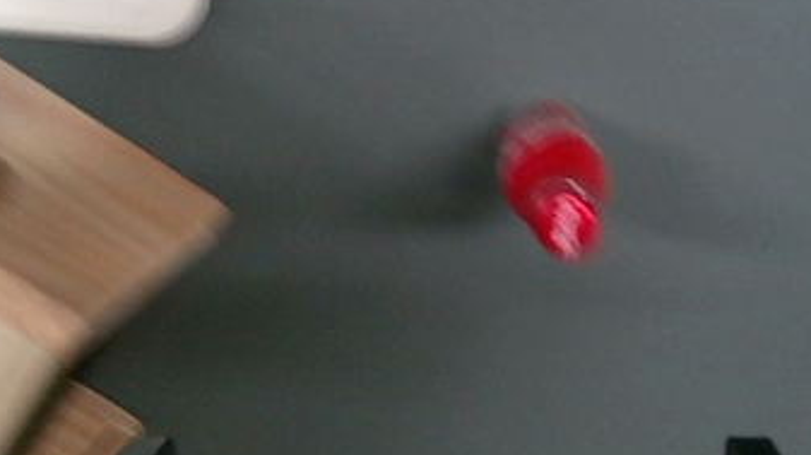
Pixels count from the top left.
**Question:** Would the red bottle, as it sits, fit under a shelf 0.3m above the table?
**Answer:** yes

